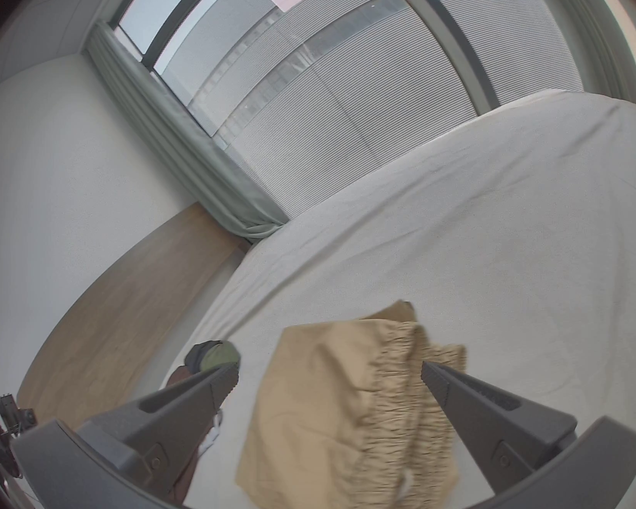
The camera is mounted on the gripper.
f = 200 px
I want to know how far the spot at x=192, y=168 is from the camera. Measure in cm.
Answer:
102.3 cm
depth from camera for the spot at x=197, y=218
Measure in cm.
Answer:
109.9 cm
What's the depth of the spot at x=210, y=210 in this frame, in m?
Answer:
1.131 m
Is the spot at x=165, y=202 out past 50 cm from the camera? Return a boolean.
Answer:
True
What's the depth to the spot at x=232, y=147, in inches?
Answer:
44.2 in
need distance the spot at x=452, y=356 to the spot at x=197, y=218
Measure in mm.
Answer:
1317 mm
